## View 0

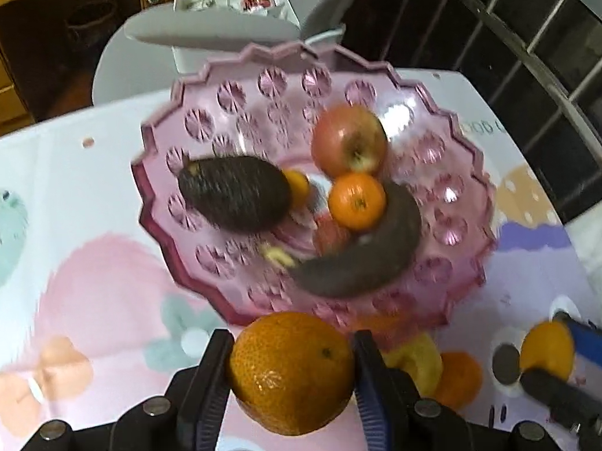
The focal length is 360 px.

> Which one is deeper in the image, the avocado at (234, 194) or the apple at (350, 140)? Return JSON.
{"value": "apple"}
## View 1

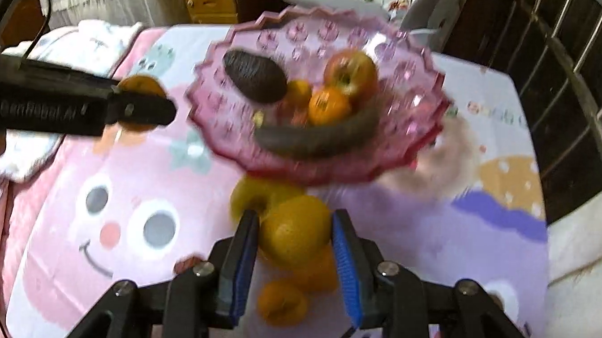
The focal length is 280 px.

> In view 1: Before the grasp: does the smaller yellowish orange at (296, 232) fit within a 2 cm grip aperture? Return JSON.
{"value": false}
